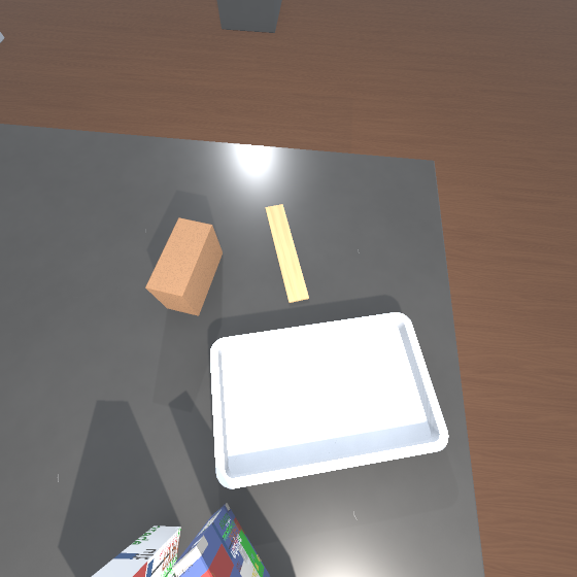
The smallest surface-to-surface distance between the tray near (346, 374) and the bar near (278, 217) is 3.5 centimeters.
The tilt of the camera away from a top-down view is 24°.
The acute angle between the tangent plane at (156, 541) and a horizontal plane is 90°.
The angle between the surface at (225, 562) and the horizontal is 90°.
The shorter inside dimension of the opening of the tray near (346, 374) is 11.2 centimeters.
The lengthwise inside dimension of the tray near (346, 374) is 18.7 centimeters.
